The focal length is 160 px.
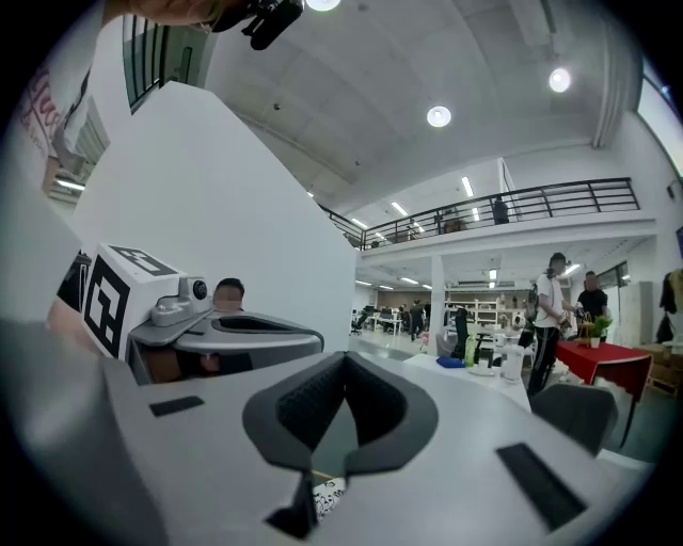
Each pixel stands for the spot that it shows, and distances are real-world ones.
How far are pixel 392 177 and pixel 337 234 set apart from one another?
11.982 ft

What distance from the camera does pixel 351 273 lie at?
2784 mm

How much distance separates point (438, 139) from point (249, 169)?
4.678 meters

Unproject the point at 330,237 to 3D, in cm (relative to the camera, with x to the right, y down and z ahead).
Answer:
(-20.7, -53.3, 243.2)

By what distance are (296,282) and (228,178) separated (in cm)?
143.2

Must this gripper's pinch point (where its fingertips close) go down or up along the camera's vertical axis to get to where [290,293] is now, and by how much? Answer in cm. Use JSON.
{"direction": "down", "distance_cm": 21.3}

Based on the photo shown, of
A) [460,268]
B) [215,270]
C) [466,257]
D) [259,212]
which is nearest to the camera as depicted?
[215,270]

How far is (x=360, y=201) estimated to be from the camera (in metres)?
5.876

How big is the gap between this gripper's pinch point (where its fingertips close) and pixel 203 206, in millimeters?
1879

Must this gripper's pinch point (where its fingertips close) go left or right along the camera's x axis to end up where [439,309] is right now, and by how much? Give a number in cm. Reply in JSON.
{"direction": "right", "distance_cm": 209.6}

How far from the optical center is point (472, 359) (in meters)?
0.760

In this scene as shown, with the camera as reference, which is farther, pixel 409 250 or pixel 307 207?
pixel 409 250

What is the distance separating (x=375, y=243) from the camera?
5301 mm

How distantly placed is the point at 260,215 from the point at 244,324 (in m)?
1.882

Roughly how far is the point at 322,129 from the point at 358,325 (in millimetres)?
7221

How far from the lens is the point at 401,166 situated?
4324 millimetres

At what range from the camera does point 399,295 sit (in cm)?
681.0

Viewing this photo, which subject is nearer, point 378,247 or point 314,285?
point 314,285

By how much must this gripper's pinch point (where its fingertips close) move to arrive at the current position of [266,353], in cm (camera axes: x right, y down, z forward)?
(-3.8, -0.5, -2.4)

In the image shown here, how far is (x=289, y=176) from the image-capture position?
6.458 feet

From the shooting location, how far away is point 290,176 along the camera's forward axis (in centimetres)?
198.2

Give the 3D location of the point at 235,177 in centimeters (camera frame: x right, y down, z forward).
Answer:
(-120.1, -104.8, 143.8)

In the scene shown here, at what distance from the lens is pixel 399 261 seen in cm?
433.8

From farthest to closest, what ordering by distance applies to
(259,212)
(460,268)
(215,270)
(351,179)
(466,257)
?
(351,179) > (460,268) > (466,257) > (259,212) > (215,270)

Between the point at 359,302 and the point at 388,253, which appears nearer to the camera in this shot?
the point at 388,253

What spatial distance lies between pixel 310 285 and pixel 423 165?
4.632 meters

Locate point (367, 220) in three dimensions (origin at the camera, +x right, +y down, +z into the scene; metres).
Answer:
(1.099, -2.392, 7.197)
